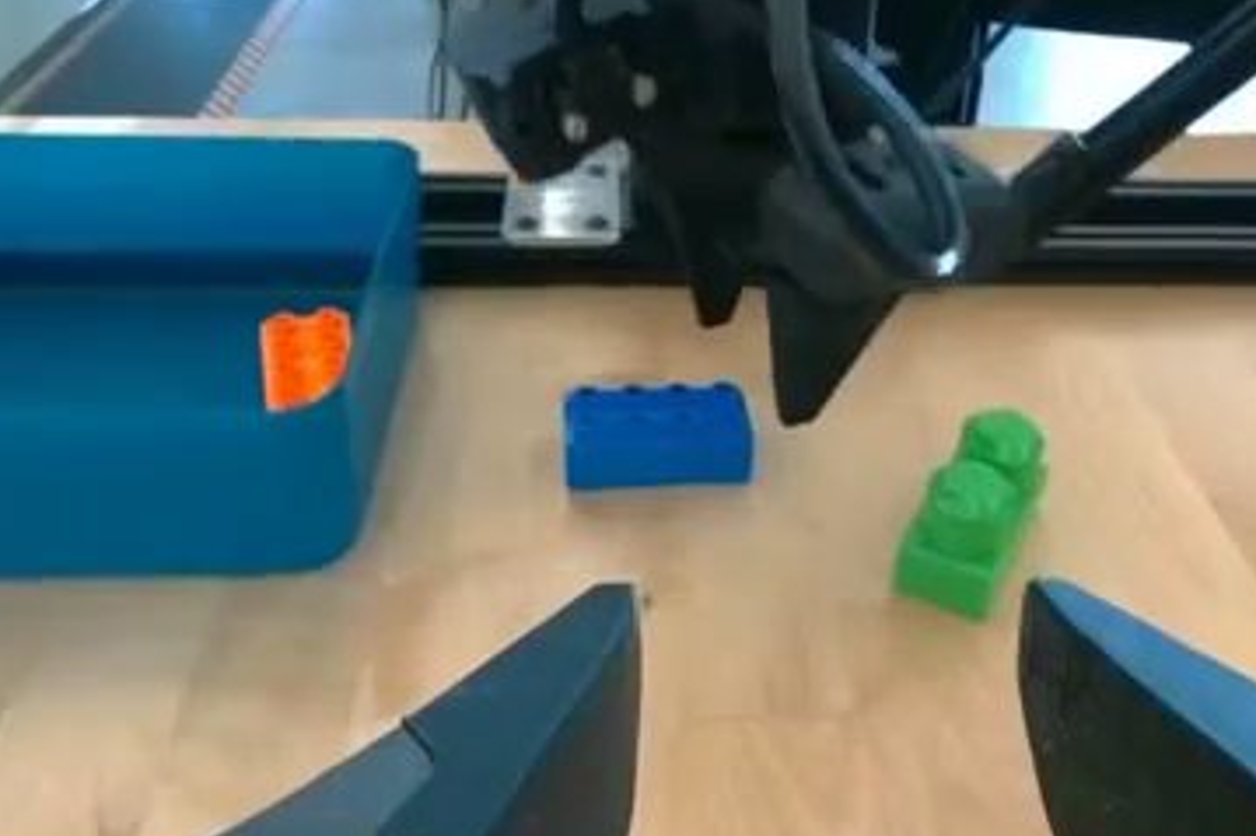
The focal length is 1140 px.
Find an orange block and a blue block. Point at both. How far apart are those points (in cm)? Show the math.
Orange block: pixel (306, 337), depth: about 40.8 cm
Blue block: pixel (655, 438), depth: about 38.1 cm
Offset across the image: about 13.3 cm
Depth offset = 40.8 - 38.1 = 2.7 cm
Straight-line distance = sqrt(offset across the image^2 + depth offset^2) = sqrt(13.3^2 + 2.7^2) = 13.6 cm
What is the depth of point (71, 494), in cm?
31.5
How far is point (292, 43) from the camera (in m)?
3.03
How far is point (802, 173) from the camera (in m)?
0.26
